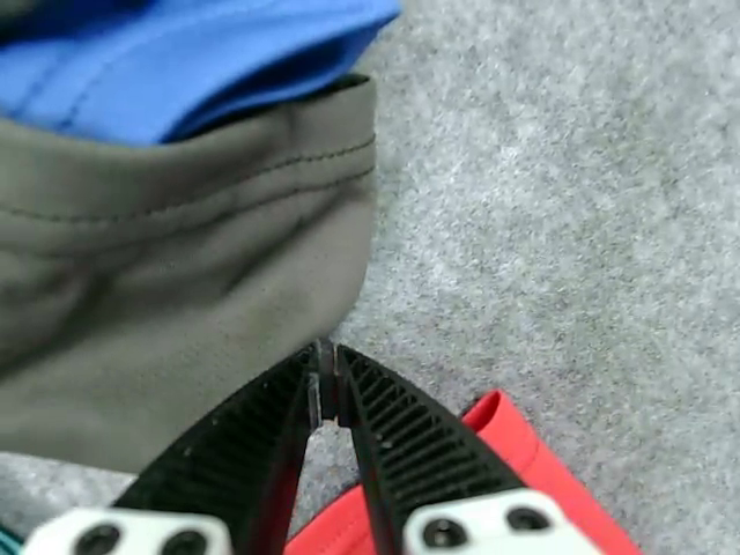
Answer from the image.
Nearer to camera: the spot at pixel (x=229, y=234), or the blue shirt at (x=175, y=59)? blue shirt at (x=175, y=59)
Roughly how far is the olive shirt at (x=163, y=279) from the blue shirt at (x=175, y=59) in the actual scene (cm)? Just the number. 4.2
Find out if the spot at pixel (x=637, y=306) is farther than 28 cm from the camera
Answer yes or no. No
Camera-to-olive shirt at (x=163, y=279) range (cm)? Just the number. 10.0
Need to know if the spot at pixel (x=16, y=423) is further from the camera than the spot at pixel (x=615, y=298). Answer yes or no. No
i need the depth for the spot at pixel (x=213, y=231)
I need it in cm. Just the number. 9.8
